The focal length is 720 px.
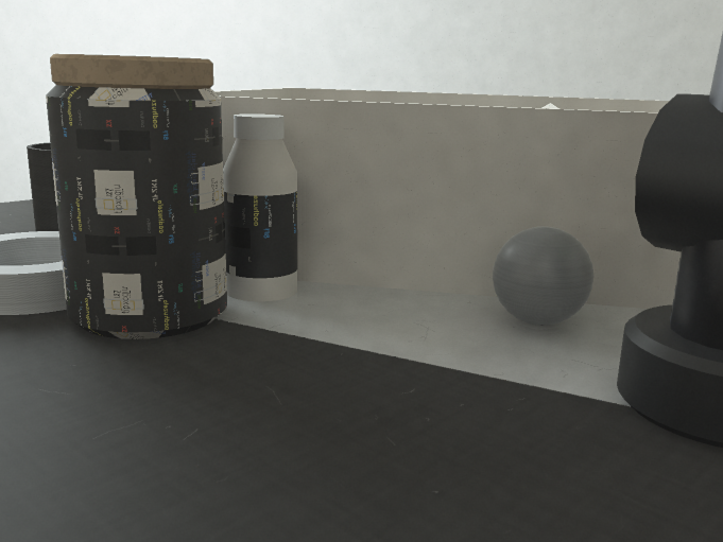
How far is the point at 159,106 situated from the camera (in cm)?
34.8

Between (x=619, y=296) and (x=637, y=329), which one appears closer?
(x=637, y=329)

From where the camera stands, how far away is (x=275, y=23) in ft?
8.859

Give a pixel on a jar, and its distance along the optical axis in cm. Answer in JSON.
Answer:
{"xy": [138, 192], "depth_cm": 35.4}

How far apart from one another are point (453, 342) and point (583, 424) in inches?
4.02

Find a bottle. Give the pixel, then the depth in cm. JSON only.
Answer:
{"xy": [260, 211], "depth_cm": 43.1}

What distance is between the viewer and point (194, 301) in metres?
0.383

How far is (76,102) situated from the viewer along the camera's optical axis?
34.5 cm

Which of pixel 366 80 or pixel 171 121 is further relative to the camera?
pixel 366 80

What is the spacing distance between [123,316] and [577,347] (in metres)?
0.238

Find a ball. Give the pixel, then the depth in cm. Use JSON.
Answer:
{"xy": [543, 276], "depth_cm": 38.5}

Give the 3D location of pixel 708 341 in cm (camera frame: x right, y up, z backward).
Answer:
(14.1, -2.8, -28.8)

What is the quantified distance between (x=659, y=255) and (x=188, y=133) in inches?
11.31

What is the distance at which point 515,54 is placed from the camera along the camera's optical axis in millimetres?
2706

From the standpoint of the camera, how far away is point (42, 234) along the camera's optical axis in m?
0.500

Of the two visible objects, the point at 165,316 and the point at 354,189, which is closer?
the point at 165,316

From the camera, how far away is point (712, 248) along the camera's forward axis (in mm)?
283

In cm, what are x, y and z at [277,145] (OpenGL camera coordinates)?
(-5.0, 7.5, -43.5)

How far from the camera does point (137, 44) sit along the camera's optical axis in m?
2.732
